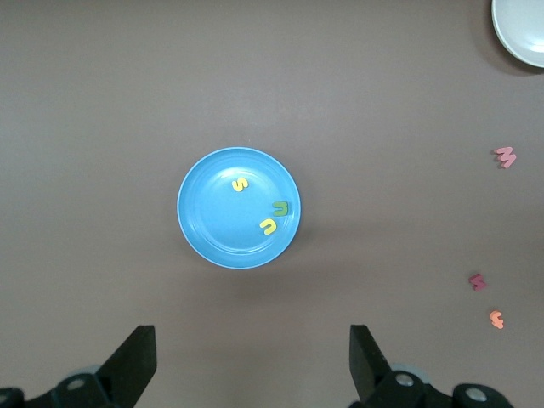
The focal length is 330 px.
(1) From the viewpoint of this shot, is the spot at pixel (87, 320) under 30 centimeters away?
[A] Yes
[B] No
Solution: B
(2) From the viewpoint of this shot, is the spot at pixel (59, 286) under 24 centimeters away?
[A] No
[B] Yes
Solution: A
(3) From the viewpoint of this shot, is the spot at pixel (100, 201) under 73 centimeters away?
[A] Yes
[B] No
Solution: A
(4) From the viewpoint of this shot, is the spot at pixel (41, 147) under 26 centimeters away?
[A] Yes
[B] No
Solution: B
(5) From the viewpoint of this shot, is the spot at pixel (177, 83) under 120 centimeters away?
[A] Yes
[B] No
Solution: A
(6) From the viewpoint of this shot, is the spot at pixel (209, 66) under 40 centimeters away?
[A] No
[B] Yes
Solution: A
